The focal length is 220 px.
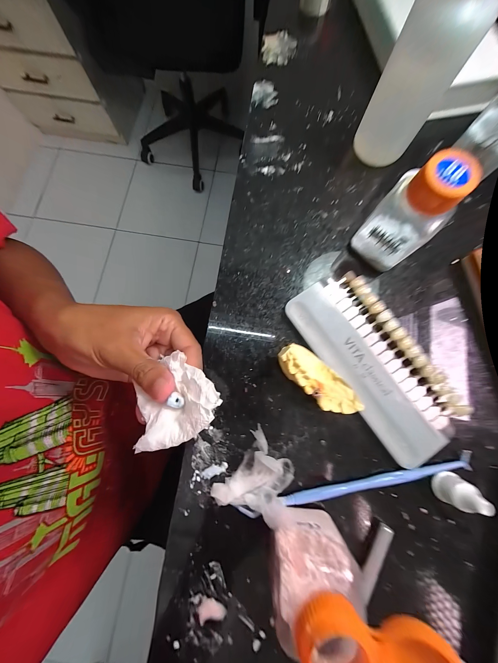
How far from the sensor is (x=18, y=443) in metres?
0.155

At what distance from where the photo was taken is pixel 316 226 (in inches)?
7.66

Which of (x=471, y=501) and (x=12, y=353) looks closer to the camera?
(x=471, y=501)

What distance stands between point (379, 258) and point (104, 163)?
1.599m

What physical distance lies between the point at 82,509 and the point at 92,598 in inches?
47.10

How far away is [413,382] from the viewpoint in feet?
0.546

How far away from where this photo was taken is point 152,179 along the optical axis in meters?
1.175

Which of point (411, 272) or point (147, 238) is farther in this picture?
point (147, 238)

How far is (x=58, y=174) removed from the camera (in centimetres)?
121.8

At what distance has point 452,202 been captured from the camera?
0.126 meters

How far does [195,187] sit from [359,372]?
126.1 centimetres

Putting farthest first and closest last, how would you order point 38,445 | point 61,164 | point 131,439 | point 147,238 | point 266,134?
point 61,164 → point 147,238 → point 131,439 → point 266,134 → point 38,445

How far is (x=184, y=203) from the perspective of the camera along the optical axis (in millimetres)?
1140

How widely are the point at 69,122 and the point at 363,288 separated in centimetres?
168.0

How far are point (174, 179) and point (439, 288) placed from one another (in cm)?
134.8

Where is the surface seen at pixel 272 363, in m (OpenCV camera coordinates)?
(0.018, 0.025, 0.173)

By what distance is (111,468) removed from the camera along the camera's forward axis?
257 mm

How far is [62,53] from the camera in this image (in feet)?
2.772

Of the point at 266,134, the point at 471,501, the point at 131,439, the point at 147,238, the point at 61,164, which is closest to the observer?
the point at 471,501

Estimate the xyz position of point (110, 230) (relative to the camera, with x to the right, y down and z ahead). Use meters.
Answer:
(-0.677, -0.495, 1.070)

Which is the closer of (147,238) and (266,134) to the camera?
(266,134)

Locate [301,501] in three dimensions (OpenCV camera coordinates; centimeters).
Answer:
(3.6, 11.8, 15.1)

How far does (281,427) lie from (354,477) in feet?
0.202
